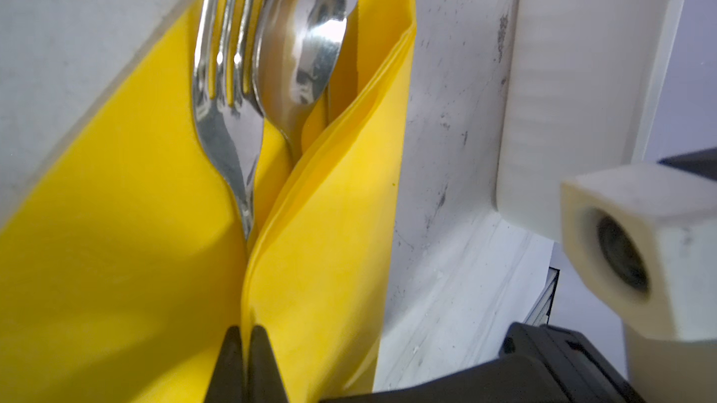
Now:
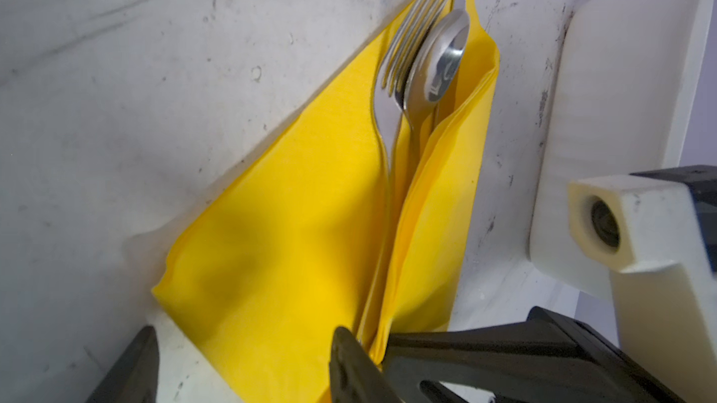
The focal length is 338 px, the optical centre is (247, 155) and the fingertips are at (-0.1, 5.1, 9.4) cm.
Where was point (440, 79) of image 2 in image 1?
[310, 72]
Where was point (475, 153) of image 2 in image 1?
[394, 142]
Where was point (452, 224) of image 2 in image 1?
[371, 244]
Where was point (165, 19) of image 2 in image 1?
out of view
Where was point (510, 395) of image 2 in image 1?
out of view
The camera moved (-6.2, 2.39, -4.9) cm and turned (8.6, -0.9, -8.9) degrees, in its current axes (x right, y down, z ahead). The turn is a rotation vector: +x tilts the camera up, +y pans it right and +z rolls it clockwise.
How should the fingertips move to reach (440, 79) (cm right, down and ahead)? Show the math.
In image 1: (310, 72)
Lens distortion: small
Corrected for the turn = (310, 72) rotated by (-8.6, 0.9, 8.9) degrees = (322, 135)
Disparity in x = 322 - 440 = -118 px
Pixels from centre = 322 - 247 = 75 px
Depth = (focal length * move right - pixels from centre * move ahead) / disparity = (338 * (-6.2) - 75 * (-4.9)) / (-118) = (-2095.6 - (-367.5)) / (-118) = -1728.1 / (-118) = 14.6 cm
Right of the camera ≈ 8.3 cm
Down from the camera ≈ -3.1 cm
From the fingertips = (right, down, depth) - fingertips = (8.3, -3.1, 14.6) - (-0.1, 5.1, 9.4) = (8.4, -8.2, 5.2) cm
Would closing now pinch that exact spot? no
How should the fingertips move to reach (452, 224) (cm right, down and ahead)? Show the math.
In image 1: (371, 244)
Lens distortion: small
Corrected for the turn = (371, 244) rotated by (-8.6, 0.9, 8.9) degrees = (364, 322)
Disparity in y = 322 - 224 = 98 px
Pixels from centre = 322 - 155 = 167 px
Depth = (focal length * move down - pixels from centre * move ahead) / disparity = (338 * 2.39 - 167 * (-4.9)) / 98 = (807.82 - (-818.3)) / 98 = 1626.12 / 98 = 16.6 cm
Right of the camera ≈ 10.1 cm
Down from the camera ≈ 3.2 cm
From the fingertips = (right, down, depth) - fingertips = (10.1, 3.2, 16.6) - (-0.1, 5.1, 9.4) = (10.2, -1.9, 7.2) cm
Would closing now pinch that exact spot? no
